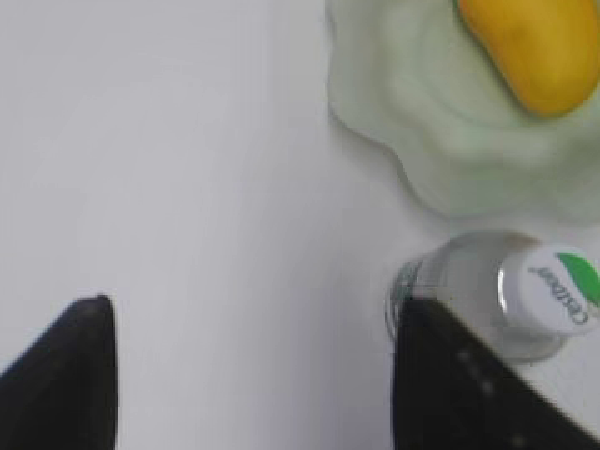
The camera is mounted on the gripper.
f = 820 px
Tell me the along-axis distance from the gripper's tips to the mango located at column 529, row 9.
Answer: Approximately 32.8 centimetres.
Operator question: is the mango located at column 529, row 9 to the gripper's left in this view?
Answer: Nope.
